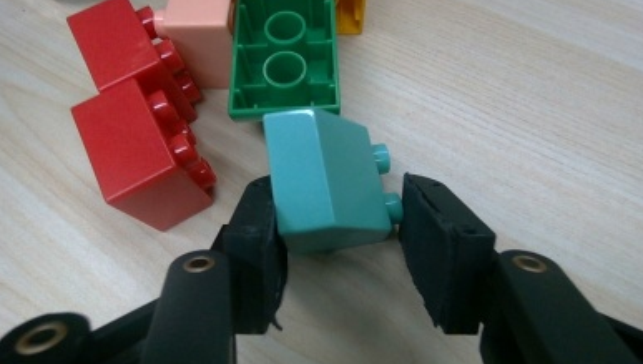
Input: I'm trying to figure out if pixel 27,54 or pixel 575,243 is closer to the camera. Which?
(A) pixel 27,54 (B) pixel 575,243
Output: B
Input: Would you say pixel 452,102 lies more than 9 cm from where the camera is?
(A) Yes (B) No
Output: A
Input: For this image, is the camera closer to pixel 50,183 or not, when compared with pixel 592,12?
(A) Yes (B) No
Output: A
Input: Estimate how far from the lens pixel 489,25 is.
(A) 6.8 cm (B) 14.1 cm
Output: B
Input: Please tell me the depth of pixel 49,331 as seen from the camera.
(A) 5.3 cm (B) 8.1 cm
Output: A
